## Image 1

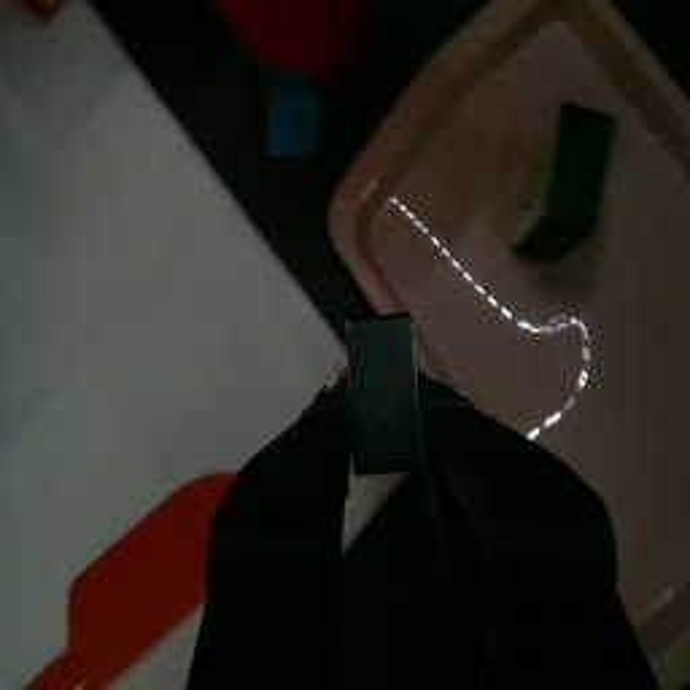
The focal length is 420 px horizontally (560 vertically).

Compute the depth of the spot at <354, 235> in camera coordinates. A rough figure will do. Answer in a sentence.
By my estimate, the spot at <354, 235> is 187 millimetres from the camera.

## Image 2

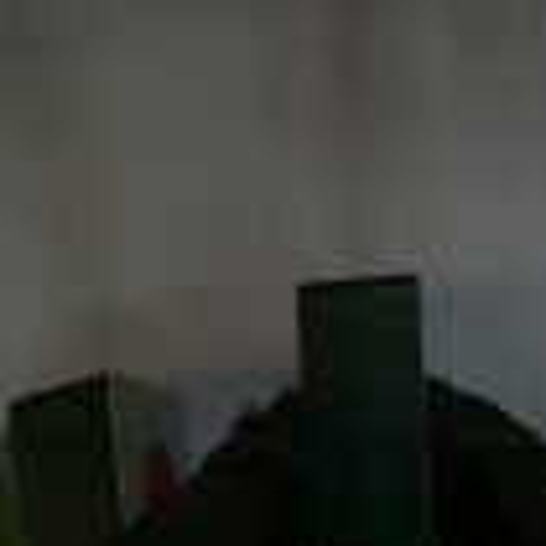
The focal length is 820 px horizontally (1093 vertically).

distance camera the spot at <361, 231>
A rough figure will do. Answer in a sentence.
Measured from the camera, the spot at <361, 231> is 172 millimetres away.

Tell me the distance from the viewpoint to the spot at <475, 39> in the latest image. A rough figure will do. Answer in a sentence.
The camera sees the spot at <475, 39> in the latest image at a depth of 173 millimetres.

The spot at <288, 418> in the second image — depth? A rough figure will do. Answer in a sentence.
Looking through the camera, the spot at <288, 418> in the second image is about 129 millimetres away.

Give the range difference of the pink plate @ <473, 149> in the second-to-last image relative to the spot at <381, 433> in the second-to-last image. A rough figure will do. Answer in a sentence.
How much farther the pink plate @ <473, 149> in the second-to-last image is than the spot at <381, 433> in the second-to-last image from the camera: 74 millimetres.

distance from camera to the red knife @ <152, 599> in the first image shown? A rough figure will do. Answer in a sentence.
From where the picture was taken, the red knife @ <152, 599> in the first image shown is about 189 millimetres away.

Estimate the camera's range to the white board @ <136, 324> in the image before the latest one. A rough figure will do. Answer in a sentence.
The camera sees the white board @ <136, 324> in the image before the latest one at a depth of 198 millimetres.

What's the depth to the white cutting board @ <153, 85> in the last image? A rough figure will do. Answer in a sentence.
The picture puts the white cutting board @ <153, 85> in the last image at a depth of 187 millimetres.

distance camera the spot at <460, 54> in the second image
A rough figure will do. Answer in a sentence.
The spot at <460, 54> in the second image appears at a camera distance of 173 millimetres.

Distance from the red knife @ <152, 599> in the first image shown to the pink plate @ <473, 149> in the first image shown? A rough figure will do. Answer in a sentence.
The 3D distance between the pink plate @ <473, 149> in the first image shown and the red knife @ <152, 599> in the first image shown comes to 211 millimetres.

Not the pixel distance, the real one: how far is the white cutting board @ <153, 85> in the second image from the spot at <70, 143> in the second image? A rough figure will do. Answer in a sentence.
The white cutting board @ <153, 85> in the second image and the spot at <70, 143> in the second image sit about 22 millimetres from each other.

